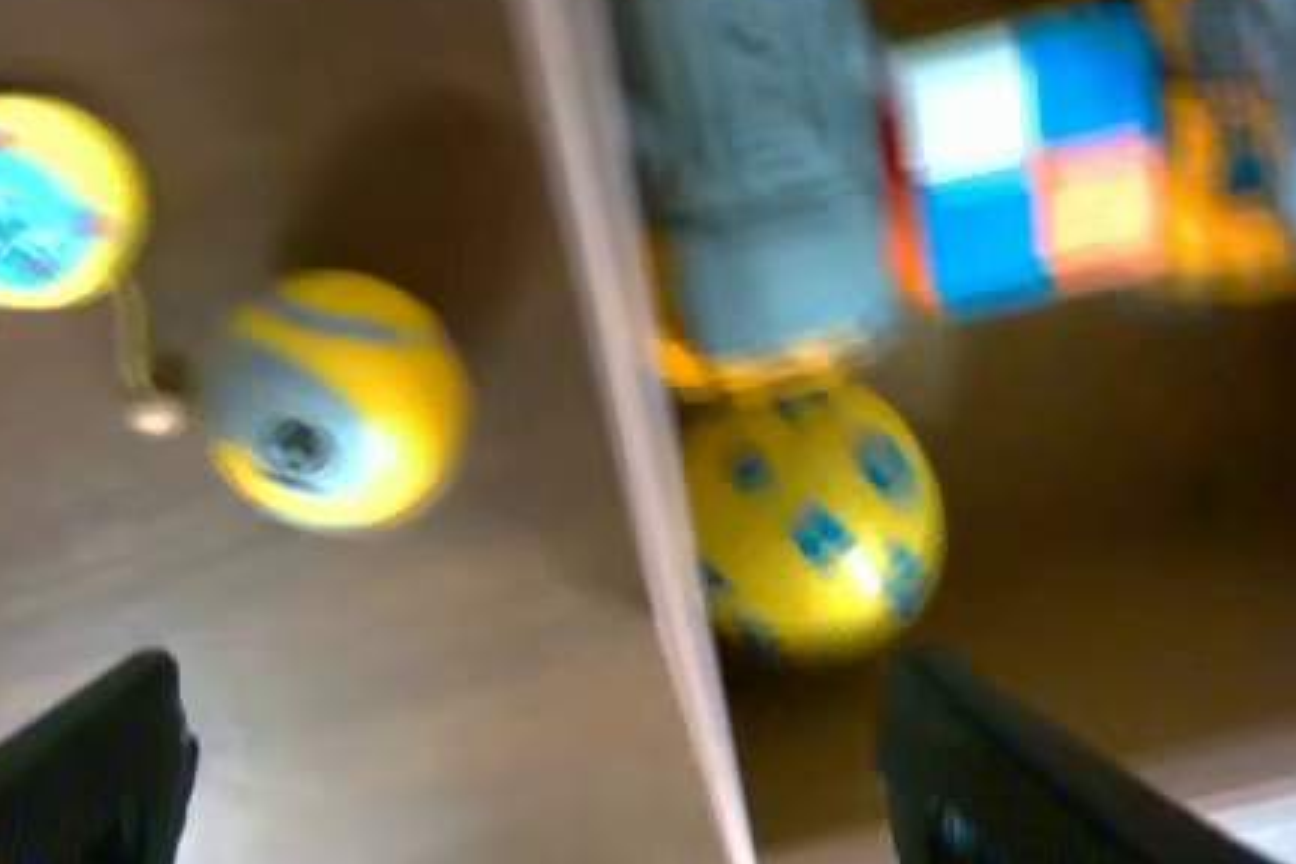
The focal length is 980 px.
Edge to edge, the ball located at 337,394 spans 2.2 inches.
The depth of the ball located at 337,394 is 8.0 inches.
